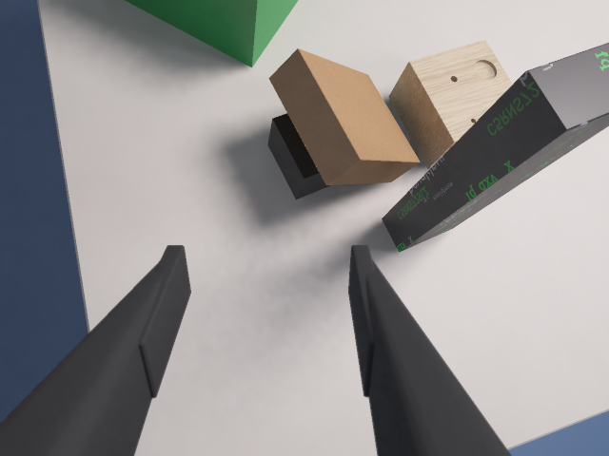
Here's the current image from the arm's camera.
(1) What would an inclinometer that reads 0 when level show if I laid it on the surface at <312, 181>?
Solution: 90 degrees
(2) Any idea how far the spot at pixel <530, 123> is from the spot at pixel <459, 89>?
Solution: 7.8in
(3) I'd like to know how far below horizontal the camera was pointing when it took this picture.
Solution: 70 degrees
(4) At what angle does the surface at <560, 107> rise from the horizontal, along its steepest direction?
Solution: 0 degrees
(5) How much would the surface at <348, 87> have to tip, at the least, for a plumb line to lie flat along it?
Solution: 50 degrees
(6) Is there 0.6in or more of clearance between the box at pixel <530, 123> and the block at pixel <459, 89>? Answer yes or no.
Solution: yes
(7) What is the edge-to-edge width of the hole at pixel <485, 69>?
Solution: 0.9in
